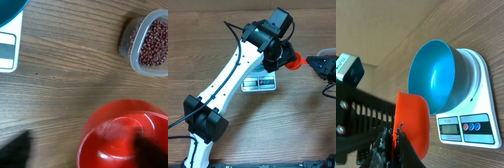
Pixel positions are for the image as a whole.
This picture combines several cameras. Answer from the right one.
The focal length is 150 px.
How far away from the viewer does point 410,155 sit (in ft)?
0.209

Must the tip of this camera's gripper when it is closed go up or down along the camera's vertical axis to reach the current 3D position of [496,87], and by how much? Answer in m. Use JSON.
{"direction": "up", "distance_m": 0.027}

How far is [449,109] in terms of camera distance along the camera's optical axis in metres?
0.314

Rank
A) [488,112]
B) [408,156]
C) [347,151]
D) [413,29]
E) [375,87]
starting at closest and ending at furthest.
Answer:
[408,156], [347,151], [488,112], [413,29], [375,87]

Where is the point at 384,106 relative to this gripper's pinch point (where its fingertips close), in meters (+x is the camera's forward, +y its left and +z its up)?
(0.054, 0.021, 0.012)

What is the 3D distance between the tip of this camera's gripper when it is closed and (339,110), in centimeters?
6.7

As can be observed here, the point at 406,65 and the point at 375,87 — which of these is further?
the point at 375,87

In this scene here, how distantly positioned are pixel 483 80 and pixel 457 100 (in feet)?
0.226

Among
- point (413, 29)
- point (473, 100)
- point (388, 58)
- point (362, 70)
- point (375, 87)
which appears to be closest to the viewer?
point (362, 70)

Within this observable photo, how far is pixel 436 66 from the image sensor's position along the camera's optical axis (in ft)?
1.328

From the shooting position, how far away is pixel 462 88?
0.297 metres

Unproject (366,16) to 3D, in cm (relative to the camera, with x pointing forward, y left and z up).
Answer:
(56.5, 20.8, 26.4)

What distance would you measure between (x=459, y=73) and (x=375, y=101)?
179 millimetres

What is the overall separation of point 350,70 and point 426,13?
1.544ft

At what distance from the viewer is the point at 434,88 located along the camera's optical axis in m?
0.410

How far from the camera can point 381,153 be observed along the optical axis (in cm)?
6.3

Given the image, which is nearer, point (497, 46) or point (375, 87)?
point (497, 46)

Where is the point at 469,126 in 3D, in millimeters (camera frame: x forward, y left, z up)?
(334, -101, -89)

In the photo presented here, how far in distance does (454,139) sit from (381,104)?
268 millimetres

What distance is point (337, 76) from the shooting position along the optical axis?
162mm

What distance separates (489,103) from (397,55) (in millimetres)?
550

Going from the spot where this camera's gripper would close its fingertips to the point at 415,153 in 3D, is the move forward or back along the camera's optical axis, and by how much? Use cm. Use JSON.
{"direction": "back", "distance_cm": 2.8}

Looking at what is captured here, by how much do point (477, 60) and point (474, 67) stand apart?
22 mm

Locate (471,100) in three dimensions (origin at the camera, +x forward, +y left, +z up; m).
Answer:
(0.335, -0.104, -0.035)

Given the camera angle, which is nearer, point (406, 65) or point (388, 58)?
point (406, 65)

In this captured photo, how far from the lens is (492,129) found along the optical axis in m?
0.294

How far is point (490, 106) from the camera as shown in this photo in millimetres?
302
